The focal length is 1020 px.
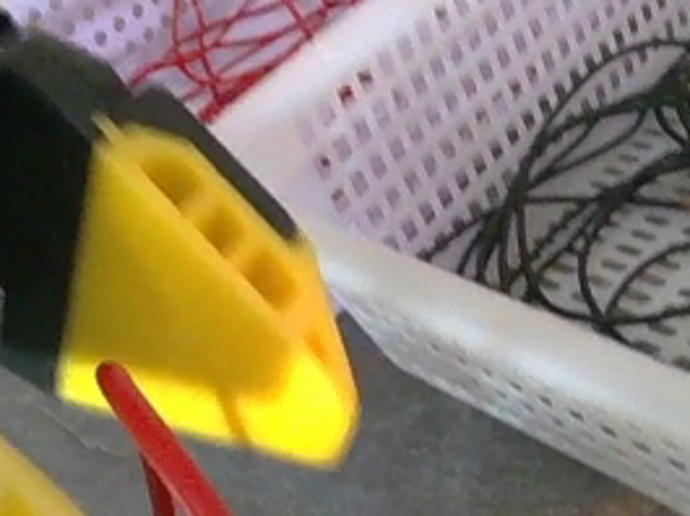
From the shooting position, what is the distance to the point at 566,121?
1.337 ft

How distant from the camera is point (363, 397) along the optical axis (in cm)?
37.0

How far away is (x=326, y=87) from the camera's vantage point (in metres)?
0.347

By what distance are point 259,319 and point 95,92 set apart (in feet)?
0.159

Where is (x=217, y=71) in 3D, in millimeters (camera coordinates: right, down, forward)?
(-71, -102, 572)

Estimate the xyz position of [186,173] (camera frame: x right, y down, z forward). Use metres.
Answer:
(-0.028, -0.015, 0.179)

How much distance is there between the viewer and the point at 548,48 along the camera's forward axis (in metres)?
0.410

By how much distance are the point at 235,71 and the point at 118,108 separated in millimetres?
398

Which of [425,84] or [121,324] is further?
[425,84]

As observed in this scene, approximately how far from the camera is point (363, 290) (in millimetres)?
257

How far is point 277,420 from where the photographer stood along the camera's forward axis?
176 millimetres

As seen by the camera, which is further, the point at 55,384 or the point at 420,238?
the point at 420,238

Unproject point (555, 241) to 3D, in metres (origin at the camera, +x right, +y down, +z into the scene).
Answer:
(0.080, -0.006, 0.393)

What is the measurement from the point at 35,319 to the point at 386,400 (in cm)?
19.5

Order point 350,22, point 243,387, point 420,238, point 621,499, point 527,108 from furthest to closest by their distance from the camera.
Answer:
point 527,108
point 420,238
point 350,22
point 621,499
point 243,387

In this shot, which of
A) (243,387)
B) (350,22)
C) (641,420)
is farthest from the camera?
(350,22)

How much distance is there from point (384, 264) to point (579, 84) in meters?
0.181

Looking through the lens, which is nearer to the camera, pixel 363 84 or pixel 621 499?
pixel 621 499

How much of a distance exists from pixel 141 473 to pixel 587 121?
21.9 centimetres

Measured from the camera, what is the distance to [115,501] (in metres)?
0.363

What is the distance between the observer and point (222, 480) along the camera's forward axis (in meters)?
0.358

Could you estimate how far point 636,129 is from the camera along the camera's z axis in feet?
1.394
